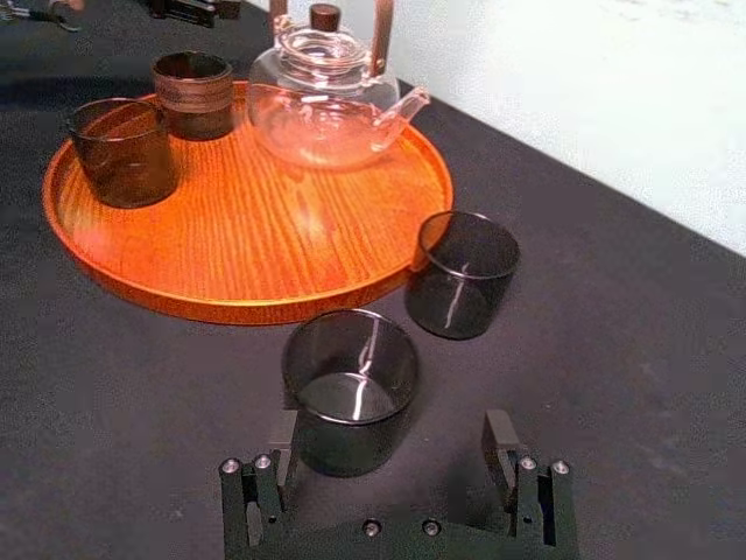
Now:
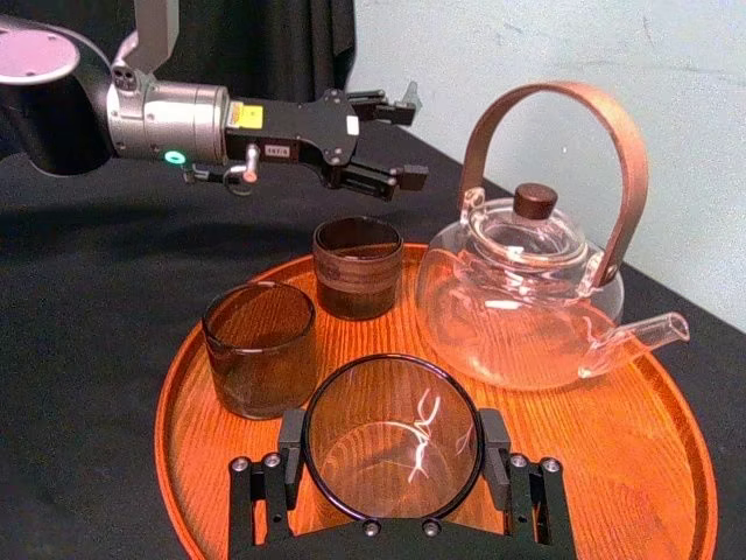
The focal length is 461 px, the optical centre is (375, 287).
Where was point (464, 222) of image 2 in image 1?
[278, 46]
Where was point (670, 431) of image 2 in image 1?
[433, 179]
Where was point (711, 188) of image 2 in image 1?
[463, 17]
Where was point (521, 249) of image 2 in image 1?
[321, 54]
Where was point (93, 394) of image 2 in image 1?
out of view
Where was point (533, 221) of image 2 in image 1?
[326, 33]
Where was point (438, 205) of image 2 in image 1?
hidden
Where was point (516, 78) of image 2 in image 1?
out of view
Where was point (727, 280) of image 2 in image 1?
[479, 90]
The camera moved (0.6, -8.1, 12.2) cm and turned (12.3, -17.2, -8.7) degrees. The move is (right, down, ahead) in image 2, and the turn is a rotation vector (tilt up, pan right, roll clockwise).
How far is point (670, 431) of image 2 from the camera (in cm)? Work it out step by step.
In image 1: (433, 179)
Lens distortion: small
With the camera's turn undone = (433, 179) rotated by (-12.3, 17.2, 8.7) degrees = (590, 297)
Shift in y = 297 - 431 = -134 px
Pixels from centre = 297 - 287 = 10 px
Depth = (focal length × move down - pixels from centre × move ahead) / shift = (461 × (-8.1) - 10 × 12.2) / (-134) = (-3734.1 - 122) / (-134) = -3856.1 / (-134) = 28.8 cm
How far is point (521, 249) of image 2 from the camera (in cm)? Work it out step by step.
In image 1: (321, 54)
Lens distortion: small
With the camera's turn undone = (321, 54) rotated by (-12.3, 17.2, 8.7) degrees = (486, 170)
Shift in y = 170 - 249 = -79 px
Pixels from centre = 170 - 287 = -117 px
Depth = (focal length × move down - pixels from centre × move ahead) / shift = (461 × (-8.1) - (-117) × 12.2) / (-79) = (-3734.1 - (-1427.4)) / (-79) = -2306.7 / (-79) = 29.2 cm
